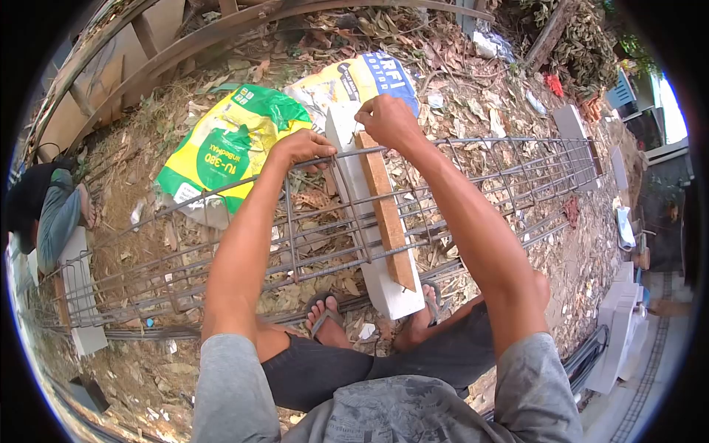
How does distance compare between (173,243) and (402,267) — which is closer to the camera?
(402,267)

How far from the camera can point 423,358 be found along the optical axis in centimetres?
45.1

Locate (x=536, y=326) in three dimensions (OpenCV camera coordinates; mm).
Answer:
(218, 110, 186)

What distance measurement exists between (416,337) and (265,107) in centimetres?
85.1

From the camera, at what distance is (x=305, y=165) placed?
1.456ft

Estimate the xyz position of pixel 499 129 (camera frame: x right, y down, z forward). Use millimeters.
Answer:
(685, -489, 812)

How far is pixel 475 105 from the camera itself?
783 mm

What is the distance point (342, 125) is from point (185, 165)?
52.2 cm

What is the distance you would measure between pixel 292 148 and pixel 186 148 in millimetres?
500

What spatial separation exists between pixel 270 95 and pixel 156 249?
665 millimetres

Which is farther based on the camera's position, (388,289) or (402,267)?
(388,289)

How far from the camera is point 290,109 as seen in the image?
24.71 inches

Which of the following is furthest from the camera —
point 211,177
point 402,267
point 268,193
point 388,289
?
point 211,177

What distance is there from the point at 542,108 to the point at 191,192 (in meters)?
1.769

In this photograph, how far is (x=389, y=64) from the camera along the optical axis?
67.8 centimetres

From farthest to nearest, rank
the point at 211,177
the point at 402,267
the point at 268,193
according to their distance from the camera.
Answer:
the point at 211,177, the point at 402,267, the point at 268,193

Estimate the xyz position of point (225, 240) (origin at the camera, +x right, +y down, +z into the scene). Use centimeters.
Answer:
(-18.1, 0.8, 28.9)

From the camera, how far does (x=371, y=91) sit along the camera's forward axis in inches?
27.33

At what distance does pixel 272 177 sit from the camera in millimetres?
338

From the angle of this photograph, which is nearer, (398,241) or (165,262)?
(398,241)

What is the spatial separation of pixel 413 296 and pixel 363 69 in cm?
77.0

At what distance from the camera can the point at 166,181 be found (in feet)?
1.709

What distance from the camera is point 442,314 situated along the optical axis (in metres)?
0.729
